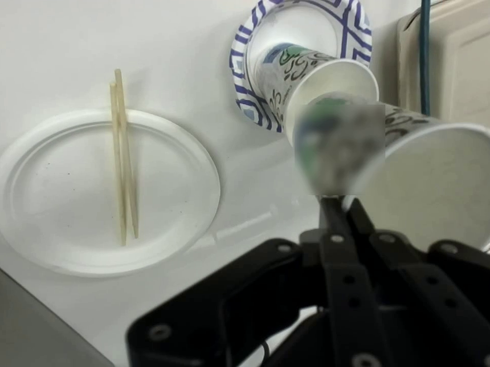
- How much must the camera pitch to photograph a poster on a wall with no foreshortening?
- 50 deg
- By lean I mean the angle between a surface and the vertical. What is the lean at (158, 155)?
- 88 deg
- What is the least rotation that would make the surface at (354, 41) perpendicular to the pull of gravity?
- 63 deg
